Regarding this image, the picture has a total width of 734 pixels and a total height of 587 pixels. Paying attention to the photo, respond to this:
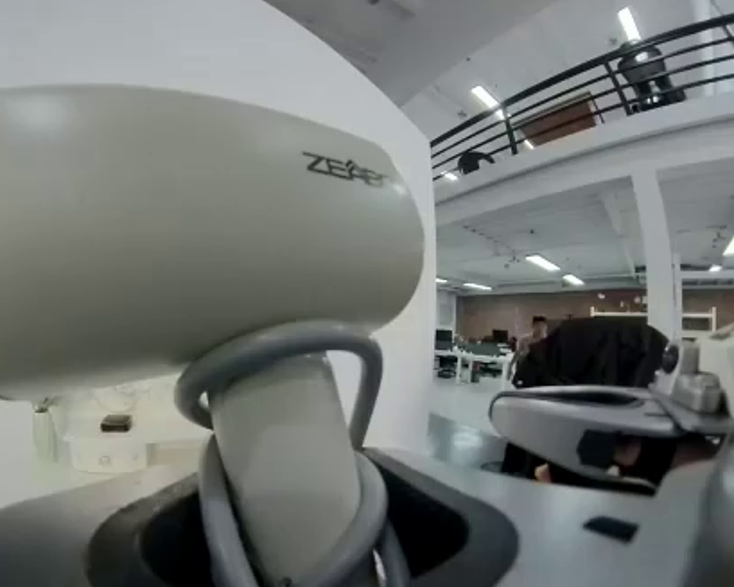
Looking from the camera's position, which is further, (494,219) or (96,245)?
(494,219)

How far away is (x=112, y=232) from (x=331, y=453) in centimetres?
8.5

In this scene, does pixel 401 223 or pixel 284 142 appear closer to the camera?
pixel 284 142

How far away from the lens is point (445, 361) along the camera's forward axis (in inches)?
255.26

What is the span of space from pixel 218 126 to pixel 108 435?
66.2 cm

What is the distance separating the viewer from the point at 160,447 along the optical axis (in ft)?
1.423

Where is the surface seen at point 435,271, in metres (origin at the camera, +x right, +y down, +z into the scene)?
(0.311, -0.098, 1.258)

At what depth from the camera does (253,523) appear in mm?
58

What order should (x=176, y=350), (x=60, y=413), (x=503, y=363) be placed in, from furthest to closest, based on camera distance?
(x=503, y=363) → (x=60, y=413) → (x=176, y=350)

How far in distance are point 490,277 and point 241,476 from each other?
6.425m

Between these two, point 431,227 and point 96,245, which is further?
point 431,227

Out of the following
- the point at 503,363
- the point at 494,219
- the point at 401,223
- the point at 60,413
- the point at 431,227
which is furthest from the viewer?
the point at 503,363

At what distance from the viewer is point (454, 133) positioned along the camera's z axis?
318.8cm

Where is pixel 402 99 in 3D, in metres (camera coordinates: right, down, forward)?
(0.662, -2.919, 3.746)

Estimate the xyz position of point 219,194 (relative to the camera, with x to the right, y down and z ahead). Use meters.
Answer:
(-0.036, -0.026, 0.060)

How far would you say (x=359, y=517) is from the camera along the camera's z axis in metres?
0.065

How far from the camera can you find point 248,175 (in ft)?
0.213

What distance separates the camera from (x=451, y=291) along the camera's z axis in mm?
6146

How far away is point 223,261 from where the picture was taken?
0.061 metres

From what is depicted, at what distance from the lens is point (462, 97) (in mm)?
4368

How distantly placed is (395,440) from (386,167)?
111.9 centimetres

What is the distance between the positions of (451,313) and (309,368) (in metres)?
6.343

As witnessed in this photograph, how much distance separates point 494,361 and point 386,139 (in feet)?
19.135
